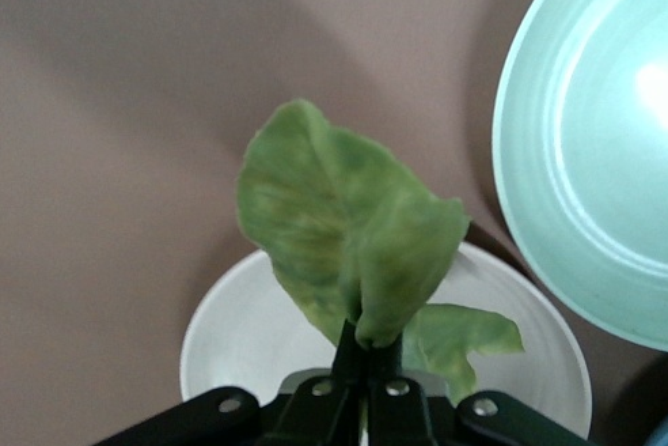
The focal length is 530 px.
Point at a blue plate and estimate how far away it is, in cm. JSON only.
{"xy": [665, 127], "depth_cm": 21.3}
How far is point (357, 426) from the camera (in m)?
0.13
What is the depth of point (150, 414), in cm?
29.9
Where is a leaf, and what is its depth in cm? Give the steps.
Location: (361, 242)
Edge pixels: (245, 164), (429, 295)
Size in the image = sqrt((429 - 245)^2 + (295 - 164)^2) = 226 px
Physical size: about 6.3 cm
Depth = focal length * physical size / size in the image = 530 * 6.3 / 226 = 14.8 cm
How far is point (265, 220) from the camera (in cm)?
14.7
